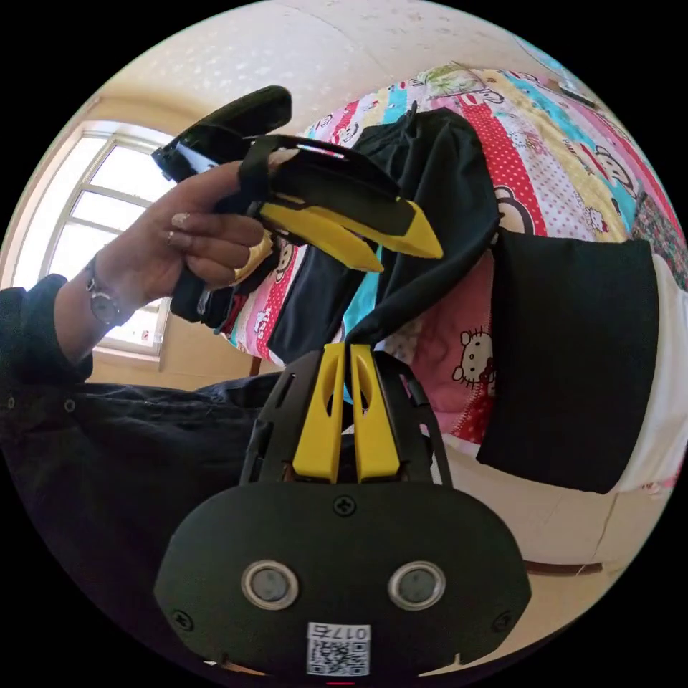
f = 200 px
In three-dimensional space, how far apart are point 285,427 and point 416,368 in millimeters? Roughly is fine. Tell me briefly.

They're about 262 millimeters apart.

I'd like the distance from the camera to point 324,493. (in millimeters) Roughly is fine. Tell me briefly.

Approximately 47 millimeters.

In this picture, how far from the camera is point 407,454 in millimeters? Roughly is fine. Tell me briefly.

Close to 62 millimeters.

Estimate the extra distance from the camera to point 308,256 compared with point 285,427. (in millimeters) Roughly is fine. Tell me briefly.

It's 389 millimeters farther away.

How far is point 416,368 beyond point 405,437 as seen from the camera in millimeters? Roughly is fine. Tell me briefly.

227 millimeters, approximately.

